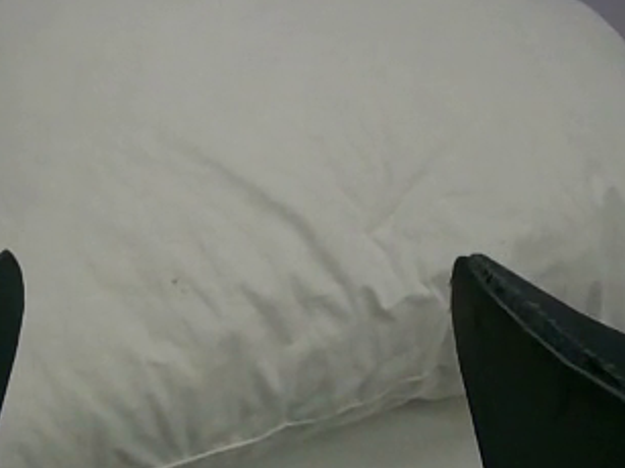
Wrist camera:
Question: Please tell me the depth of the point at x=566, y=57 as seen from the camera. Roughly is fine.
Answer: Roughly 57 cm

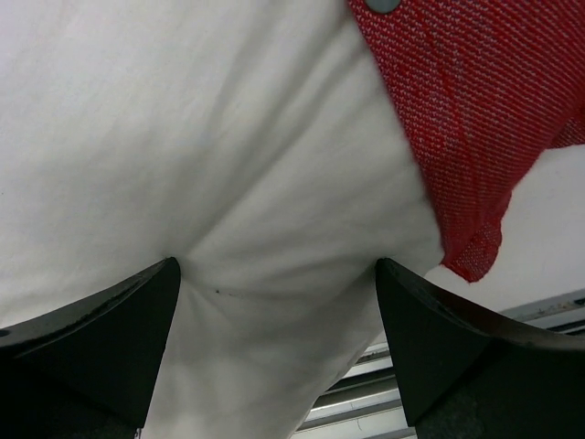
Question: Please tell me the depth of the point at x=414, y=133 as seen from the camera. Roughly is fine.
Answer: Roughly 13 cm

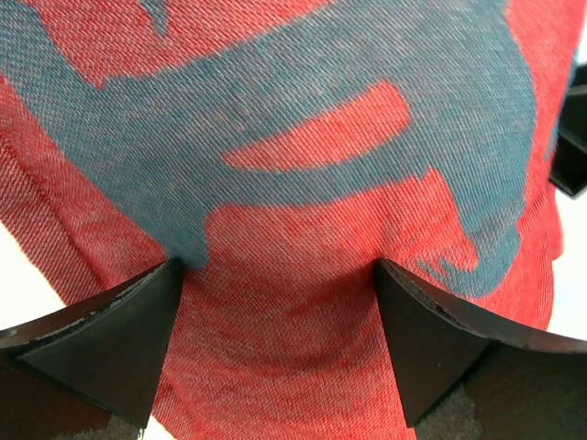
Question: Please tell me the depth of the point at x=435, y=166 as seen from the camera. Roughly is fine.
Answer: Roughly 14 cm

